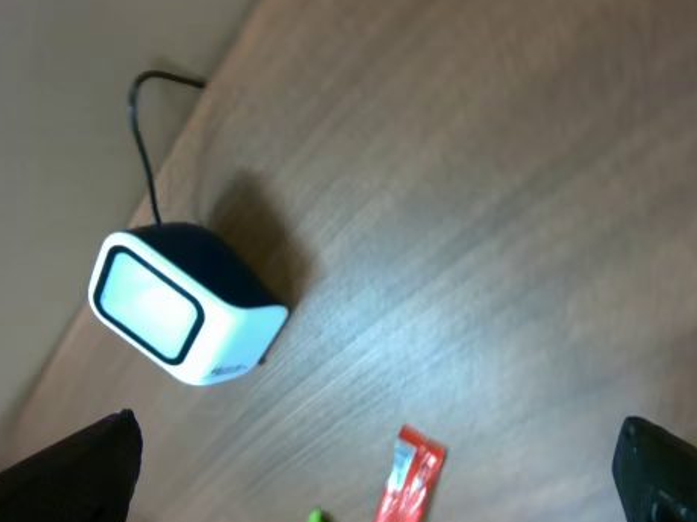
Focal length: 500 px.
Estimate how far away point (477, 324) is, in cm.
30.1
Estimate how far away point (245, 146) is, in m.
0.38
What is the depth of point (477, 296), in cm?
29.8
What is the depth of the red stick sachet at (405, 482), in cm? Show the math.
Actual size ≈ 3.4 cm
Endpoints: (388, 478), (434, 490)
Apparent size = √((434 - 388)² + (490 - 478)²) = 48 px
Depth = focal length × actual size / apparent size = 500 × 3.4 / 48 = 35.4 cm
